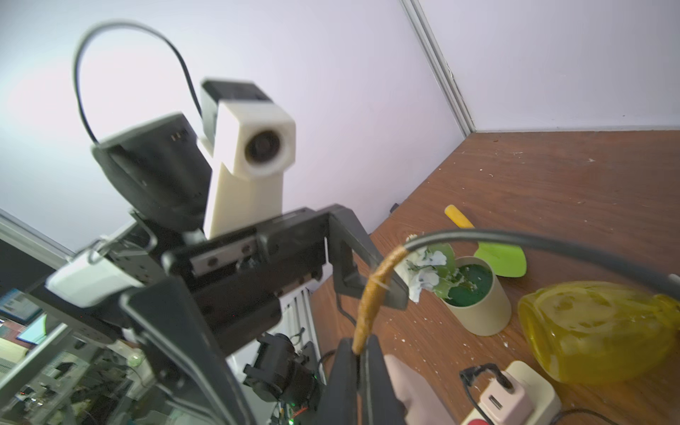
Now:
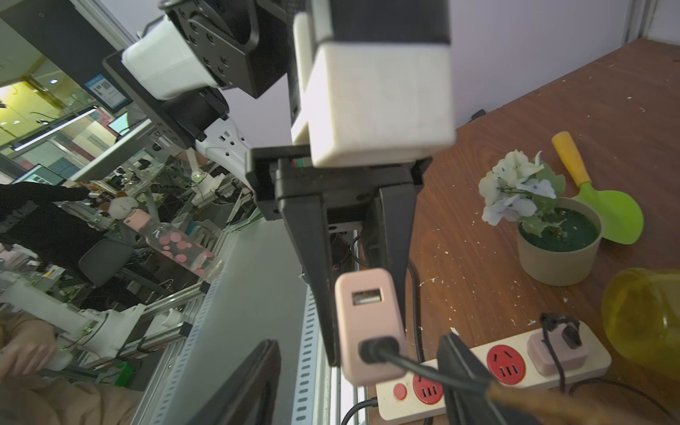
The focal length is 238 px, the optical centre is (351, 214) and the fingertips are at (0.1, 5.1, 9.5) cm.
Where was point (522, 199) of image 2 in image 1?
[426, 272]
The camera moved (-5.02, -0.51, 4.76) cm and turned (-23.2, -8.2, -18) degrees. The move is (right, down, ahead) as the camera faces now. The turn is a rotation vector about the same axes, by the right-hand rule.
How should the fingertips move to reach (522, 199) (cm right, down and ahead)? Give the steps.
In image 1: (426, 272)
Lens distortion: small
With the camera's turn undone = (426, 272) rotated by (23.2, 8.2, 18) degrees = (455, 202)
Parallax in x = 455 - 522 = -67 px
Pixels from centre = 455 - 351 = 104 px
Depth = (focal length * move right - pixels from centre * move ahead) / parallax = (238 * (-5.02) - 104 * 4.76) / (-67) = (-1194.76 - 495.04) / (-67) = -1689.8 / (-67) = 25.2 cm
Right of the camera: about 18.1 cm
Down from the camera: about -1.4 cm
Offset = (right, down, depth) - fingertips = (18.1, -1.4, 25.2) - (0.1, 5.1, 9.5) = (18.0, -6.5, 15.7) cm
If I closed now, would that point be between the fingertips? no
